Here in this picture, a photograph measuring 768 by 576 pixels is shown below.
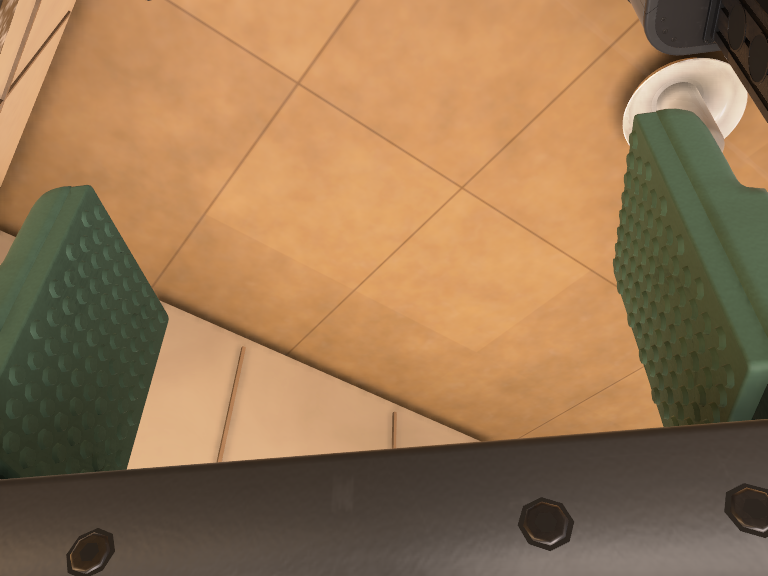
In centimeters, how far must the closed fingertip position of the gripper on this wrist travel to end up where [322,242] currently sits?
162.8

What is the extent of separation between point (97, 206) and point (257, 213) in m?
1.591

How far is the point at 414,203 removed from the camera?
1.646 metres

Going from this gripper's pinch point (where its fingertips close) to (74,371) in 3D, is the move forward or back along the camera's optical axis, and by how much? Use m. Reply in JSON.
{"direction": "back", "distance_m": 0.020}

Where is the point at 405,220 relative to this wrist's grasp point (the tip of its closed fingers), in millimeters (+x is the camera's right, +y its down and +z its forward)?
(56, -156, 1555)

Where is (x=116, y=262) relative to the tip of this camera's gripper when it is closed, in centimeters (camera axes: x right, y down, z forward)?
(-4.7, 0.6, -0.3)

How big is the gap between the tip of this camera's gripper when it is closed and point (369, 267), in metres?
1.680

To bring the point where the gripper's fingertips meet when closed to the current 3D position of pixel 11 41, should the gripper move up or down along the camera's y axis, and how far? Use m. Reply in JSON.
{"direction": "up", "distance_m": 0.320}

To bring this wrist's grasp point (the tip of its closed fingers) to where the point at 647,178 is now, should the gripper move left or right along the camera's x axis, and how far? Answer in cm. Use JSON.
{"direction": "right", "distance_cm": 4.4}

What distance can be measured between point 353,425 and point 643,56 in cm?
129.2

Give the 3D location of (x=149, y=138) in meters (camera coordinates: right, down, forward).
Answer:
(-0.528, -0.336, 1.530)

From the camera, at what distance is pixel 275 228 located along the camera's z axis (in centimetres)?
171.8

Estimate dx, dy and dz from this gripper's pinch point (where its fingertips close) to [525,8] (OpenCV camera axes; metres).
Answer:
(0.272, -0.520, 1.160)

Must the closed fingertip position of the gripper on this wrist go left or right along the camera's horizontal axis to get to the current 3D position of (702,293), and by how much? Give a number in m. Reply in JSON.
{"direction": "right", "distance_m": 0.044}

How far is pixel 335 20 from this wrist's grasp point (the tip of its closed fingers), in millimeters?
1295

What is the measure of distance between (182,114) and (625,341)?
137.4 cm

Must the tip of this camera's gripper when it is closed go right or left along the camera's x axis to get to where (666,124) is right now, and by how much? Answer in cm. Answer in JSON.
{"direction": "right", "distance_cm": 4.8}

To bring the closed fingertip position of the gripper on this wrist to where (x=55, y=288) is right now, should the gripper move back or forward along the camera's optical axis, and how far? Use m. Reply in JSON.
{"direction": "back", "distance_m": 0.024}

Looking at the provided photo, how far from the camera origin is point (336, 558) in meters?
0.062

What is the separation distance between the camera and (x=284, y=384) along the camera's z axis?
200.1cm
